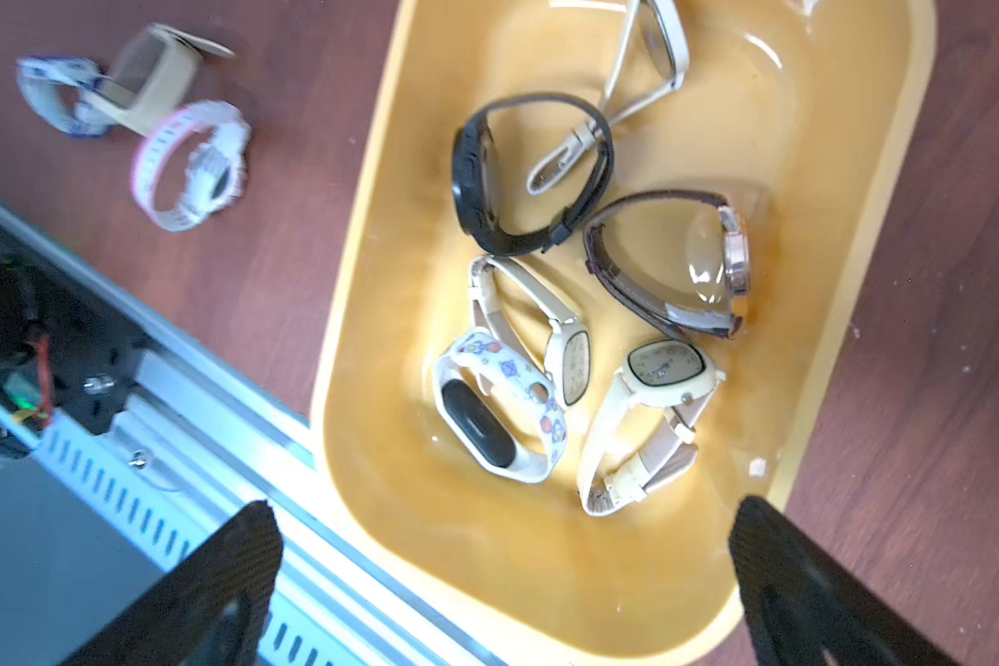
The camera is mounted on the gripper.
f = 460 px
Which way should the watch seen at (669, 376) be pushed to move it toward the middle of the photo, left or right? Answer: left
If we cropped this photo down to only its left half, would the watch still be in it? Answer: no
